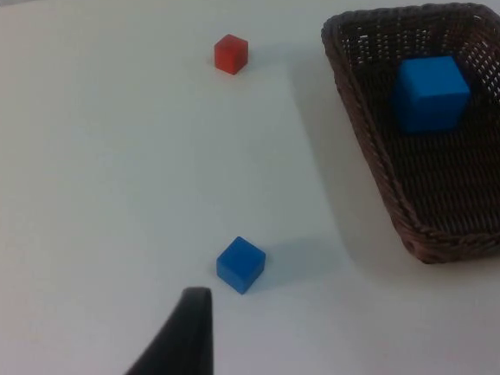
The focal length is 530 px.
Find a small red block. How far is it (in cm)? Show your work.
Pixel: (230, 53)
Edge pixels: (230, 34), (230, 74)
Size in pixels = 74 - 34 = 40 px
Actual size ≈ 4.3 cm
Depth = focal length × actual size / size in pixels = 530 × 4.3 / 40 = 57.0 cm
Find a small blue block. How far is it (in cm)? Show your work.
Pixel: (240, 264)
Edge pixels: (225, 282), (255, 246)
Size in pixels = √((255 - 225)² + (282 - 246)²) = 47 px
Actual size ≈ 3.9 cm
Depth = focal length × actual size / size in pixels = 530 × 3.9 / 47 = 44.0 cm
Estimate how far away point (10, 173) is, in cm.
51.2
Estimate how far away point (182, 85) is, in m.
0.592
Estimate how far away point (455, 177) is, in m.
0.487
